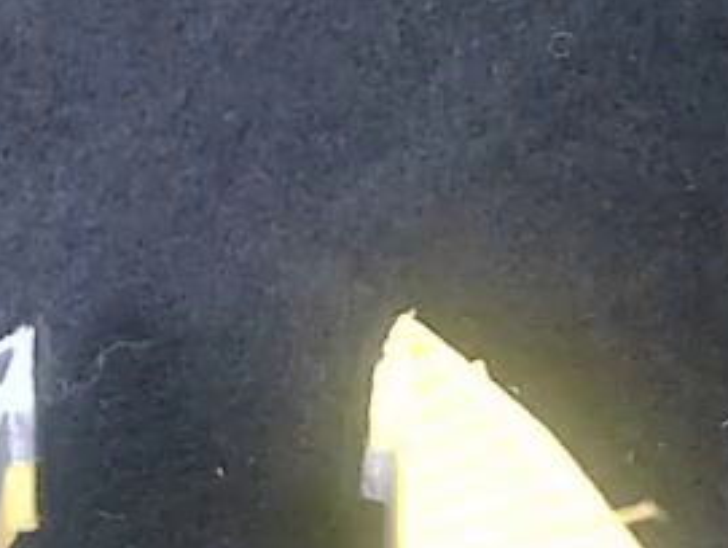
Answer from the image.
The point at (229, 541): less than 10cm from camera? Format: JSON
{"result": false}

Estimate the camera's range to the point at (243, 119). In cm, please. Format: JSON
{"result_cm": 13.3}

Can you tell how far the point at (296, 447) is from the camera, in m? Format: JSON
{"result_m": 0.138}

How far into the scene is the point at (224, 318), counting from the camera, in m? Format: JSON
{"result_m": 0.135}

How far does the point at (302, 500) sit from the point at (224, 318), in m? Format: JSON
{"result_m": 0.022}

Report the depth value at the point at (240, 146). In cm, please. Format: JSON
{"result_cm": 13.4}

